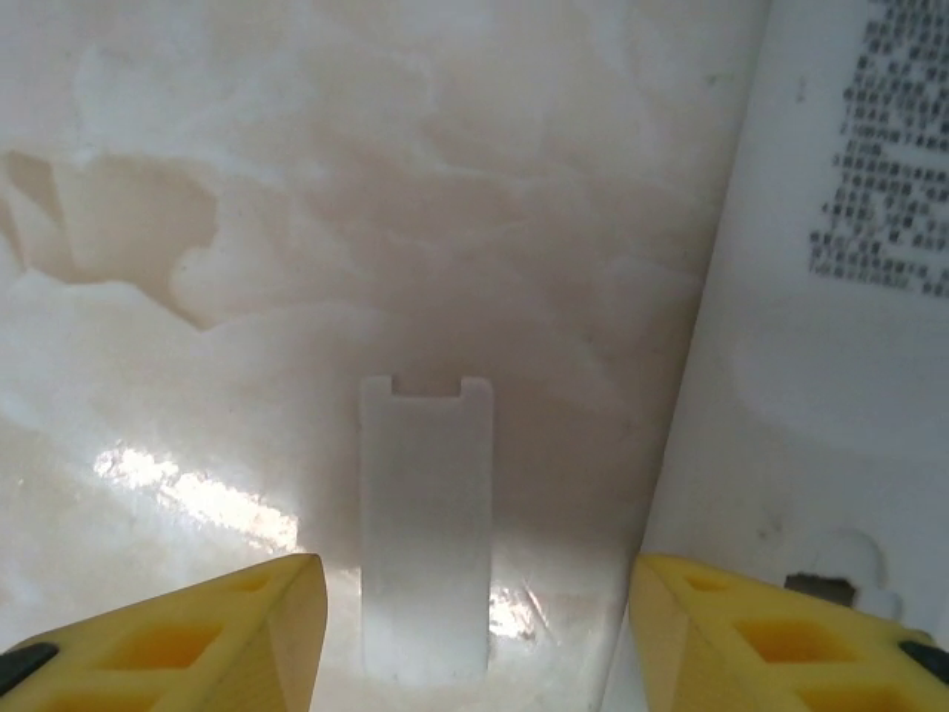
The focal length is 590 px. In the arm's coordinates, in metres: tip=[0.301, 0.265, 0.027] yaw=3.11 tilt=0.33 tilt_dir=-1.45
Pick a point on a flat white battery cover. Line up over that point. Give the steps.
Flat white battery cover: pixel (424, 527)
Where the gripper would land: (482, 533)
Error right in the image ≈ -0.011 m
Error up in the image ≈ 0.002 m
Image right, in the arm's axes = (cos(yaw), sin(yaw)) = (cos(3.11), sin(3.11)) = (-1.000, 0.032)
Image up, in the arm's axes = (-sin(yaw), cos(yaw)) = (-0.032, -1.000)
Move = error right * image right + error up * image up = -0.011 * (-1.000, 0.032) + 0.002 * (-0.032, -1.000) = (0.011, -0.002) m
Goal = tip + move = (0.301, 0.265) + (0.011, -0.002) = (0.312, 0.263) m
Length of the move = sqrt(0.011^2 + (-0.002)^2) = 0.011 m
Already lined up (within 0.02 m)? 0.011 < 0.02, so yes
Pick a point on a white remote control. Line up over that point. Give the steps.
White remote control: pixel (831, 297)
Where the gripper would land: (482, 533)
Error right in the image ≈ 0.053 m
Error up in the image ≈ 0.046 m
Image right, in the arm's axes = (cos(yaw), sin(yaw)) = (cos(3.11), sin(3.11)) = (-1.000, 0.032)
Image up, in the arm's axes = (-sin(yaw), cos(yaw)) = (-0.032, -1.000)
Move = error right * image right + error up * image up = 0.053 * (-1.000, 0.032) + 0.046 * (-0.032, -1.000) = (-0.054, -0.044) m
Goal = tip + move = (0.301, 0.265) + (-0.054, -0.044) = (0.247, 0.221) m
Length of the move = sqrt((-0.054)^2 + (-0.044)^2) = 0.070 m
Already lined up (within 0.02 m)? 0.070 >= 0.02, so no
